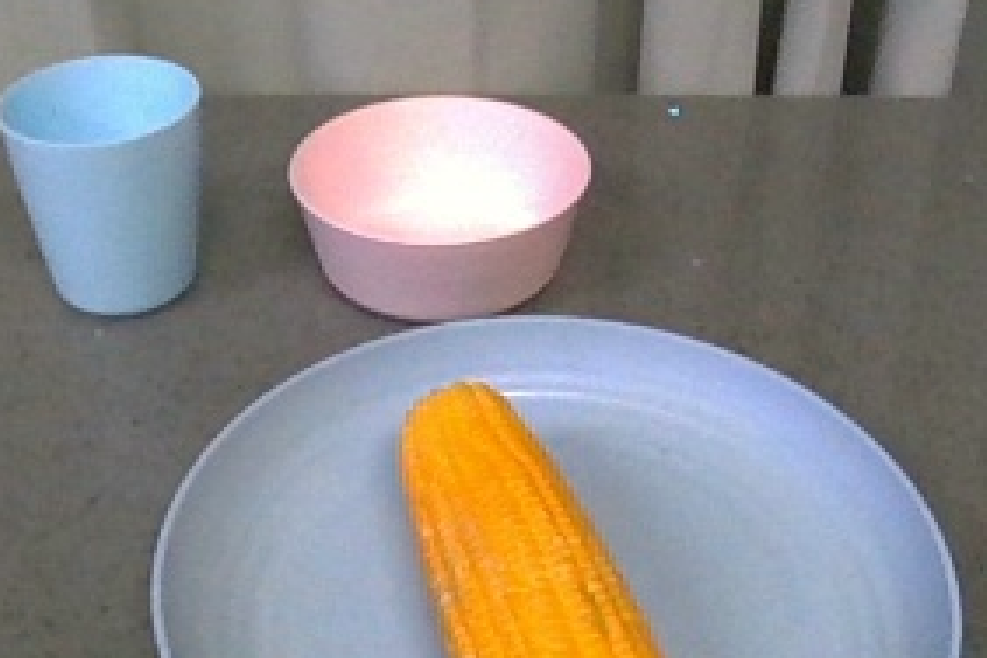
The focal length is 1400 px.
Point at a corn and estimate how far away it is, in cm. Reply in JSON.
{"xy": [540, 614], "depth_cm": 35.9}
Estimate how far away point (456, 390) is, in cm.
44.9
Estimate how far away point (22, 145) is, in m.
0.507
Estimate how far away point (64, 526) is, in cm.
45.3
